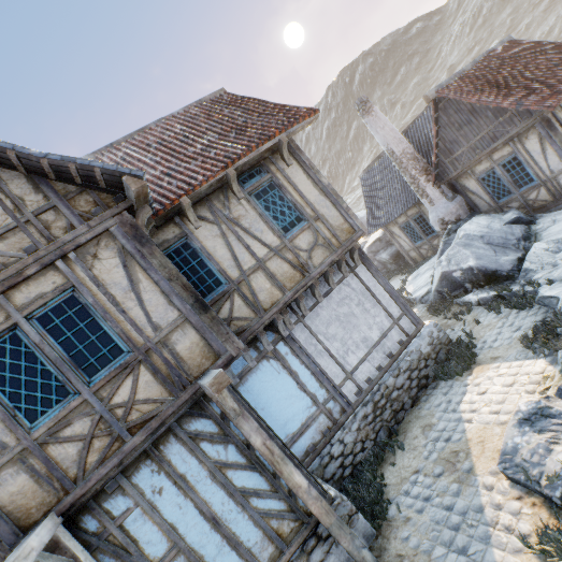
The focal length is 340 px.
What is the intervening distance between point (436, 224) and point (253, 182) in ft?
33.3

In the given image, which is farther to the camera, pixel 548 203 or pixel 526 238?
pixel 548 203

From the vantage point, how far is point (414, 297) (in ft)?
45.4

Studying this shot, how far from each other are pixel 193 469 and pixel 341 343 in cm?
433

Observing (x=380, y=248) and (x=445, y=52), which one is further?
(x=445, y=52)

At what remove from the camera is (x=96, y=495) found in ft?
16.0

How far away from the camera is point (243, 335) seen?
6990 mm

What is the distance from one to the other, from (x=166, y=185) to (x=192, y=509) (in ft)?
19.6

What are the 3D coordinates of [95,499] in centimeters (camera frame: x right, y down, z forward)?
(-261, 308, 487)

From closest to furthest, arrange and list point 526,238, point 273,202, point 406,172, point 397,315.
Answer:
point 273,202 < point 397,315 < point 526,238 < point 406,172

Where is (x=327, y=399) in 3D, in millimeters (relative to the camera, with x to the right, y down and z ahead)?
(1077, 2724, 7808)

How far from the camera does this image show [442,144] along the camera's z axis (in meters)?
13.5

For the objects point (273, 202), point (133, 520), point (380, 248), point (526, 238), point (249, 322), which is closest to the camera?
point (133, 520)

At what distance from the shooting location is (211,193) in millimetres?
7613

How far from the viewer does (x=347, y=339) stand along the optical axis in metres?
8.38

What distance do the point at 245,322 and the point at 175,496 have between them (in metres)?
3.21

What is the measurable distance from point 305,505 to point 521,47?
19.4 metres

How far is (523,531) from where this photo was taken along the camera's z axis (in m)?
4.22

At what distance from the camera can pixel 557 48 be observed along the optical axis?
1415 cm

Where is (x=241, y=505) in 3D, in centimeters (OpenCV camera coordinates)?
(-62, 356, 538)

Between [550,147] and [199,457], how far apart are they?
545 inches

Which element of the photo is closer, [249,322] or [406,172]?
[249,322]

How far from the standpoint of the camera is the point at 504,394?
6397 mm
